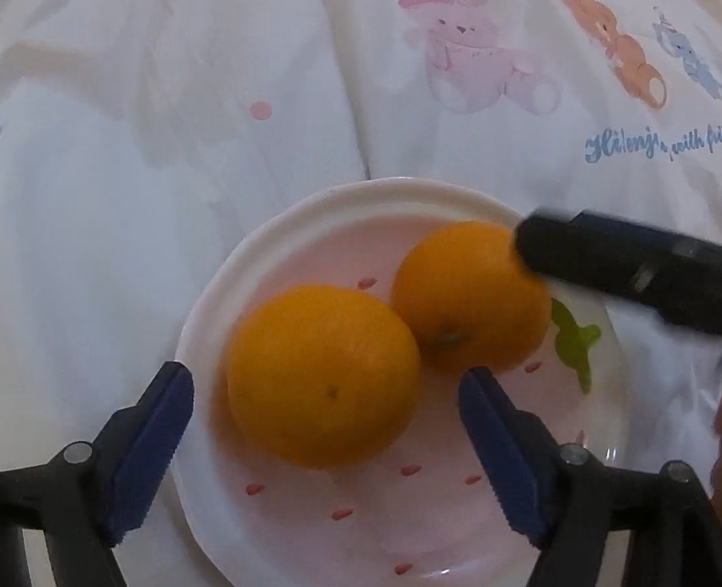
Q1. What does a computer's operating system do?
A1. It manages the computer's hardware and lets other programs run.

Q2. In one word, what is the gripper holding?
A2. Nothing

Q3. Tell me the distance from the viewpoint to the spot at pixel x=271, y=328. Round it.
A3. 0.13 m

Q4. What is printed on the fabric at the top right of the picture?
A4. Teddy bears and blue lettering

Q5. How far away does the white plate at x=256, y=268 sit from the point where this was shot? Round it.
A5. 0.15 m

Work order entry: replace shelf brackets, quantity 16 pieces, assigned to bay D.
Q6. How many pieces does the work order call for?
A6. 16 pieces

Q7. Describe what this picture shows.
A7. Two orange fruits sit on a round pale plate on a white cloth printed with teddy bears, with dark gripper jaws in the foreground.

